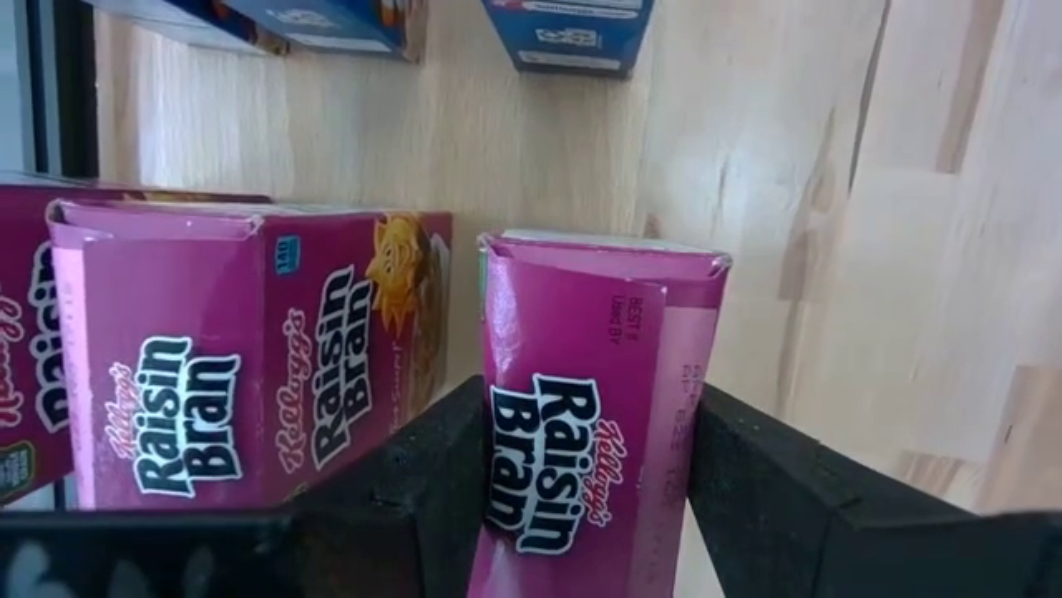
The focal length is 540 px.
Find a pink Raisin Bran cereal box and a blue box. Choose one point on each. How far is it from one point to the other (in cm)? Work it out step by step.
Pink Raisin Bran cereal box: pixel (599, 301), depth ≈ 8.6 cm
Blue box: pixel (566, 35), depth ≈ 15.1 cm
Gap across the image ≈ 7.5 cm
Depth gap = 15.1 - 8.6 = 6.5 cm
Straight-line distance = √(gap across the image² + depth gap²) = √(7.5² + 6.5²) = 9.9 cm
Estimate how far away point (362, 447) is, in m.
0.146
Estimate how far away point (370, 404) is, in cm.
14.9
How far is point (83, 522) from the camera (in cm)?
3.5
